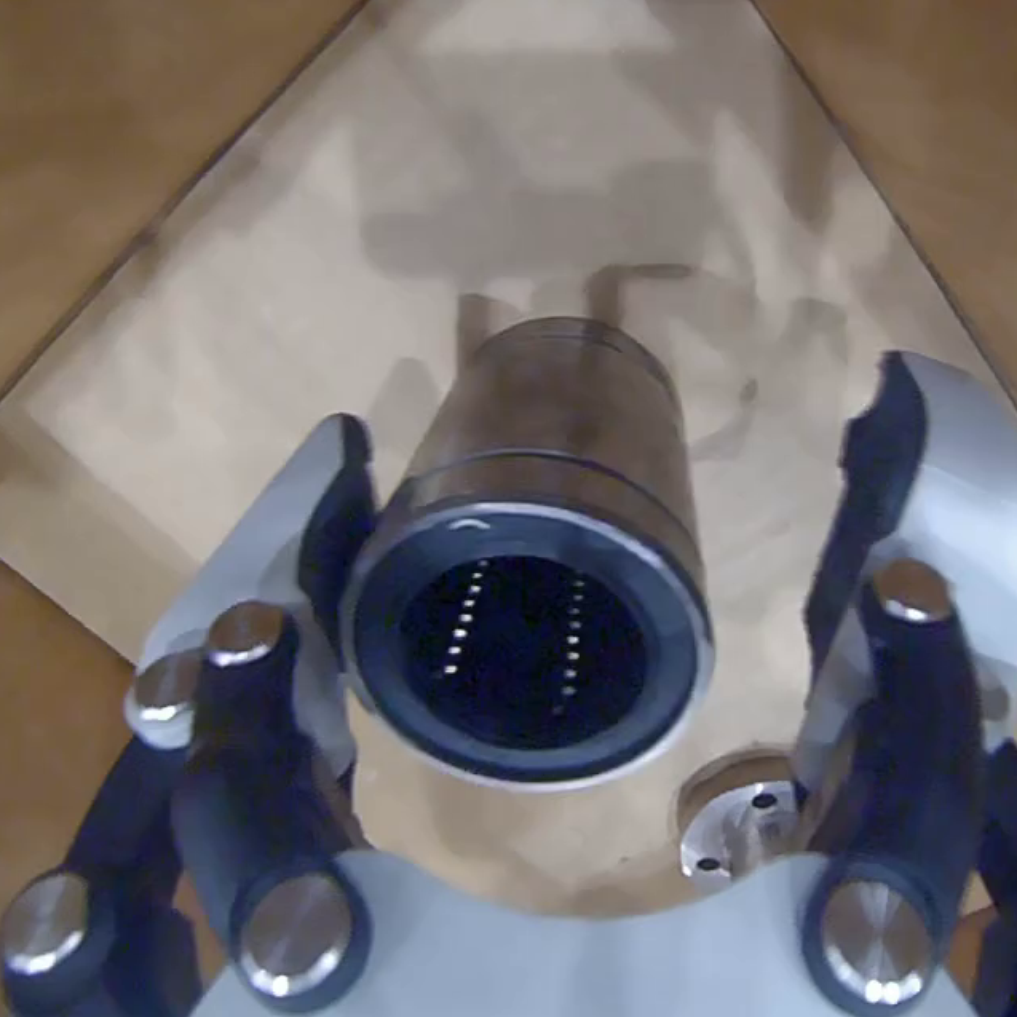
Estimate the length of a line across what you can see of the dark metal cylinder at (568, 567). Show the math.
Physical size ≈ 4.5 cm
Endpoints: (405, 477), (711, 647)
Apparent size = sqrt((711 - 405)^2 + (647 - 477)^2) = 350 px
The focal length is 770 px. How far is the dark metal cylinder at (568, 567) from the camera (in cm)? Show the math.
Depth = focal length * physical size / apparent size = 770 * 4.5 / 350 = 9.9 cm
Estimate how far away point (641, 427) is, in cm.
11.5
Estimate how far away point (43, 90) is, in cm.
7.7
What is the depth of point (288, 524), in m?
0.099
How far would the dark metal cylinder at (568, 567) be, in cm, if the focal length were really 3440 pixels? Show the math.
Depth = focal length * physical size / apparent size = 3440 * 4.5 / 350 = 44.2 cm
